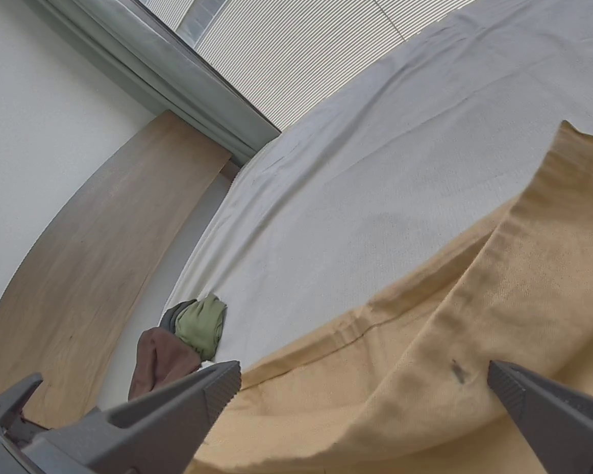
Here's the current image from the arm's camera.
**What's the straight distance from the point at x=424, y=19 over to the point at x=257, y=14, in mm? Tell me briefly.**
Around 633 millimetres.

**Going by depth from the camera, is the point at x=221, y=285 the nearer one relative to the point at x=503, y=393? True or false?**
False

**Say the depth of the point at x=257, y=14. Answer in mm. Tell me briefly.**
Somewhere near 860 millimetres.

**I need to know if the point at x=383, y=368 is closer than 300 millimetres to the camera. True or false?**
True

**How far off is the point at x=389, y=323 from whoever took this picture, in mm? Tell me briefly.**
172 millimetres.

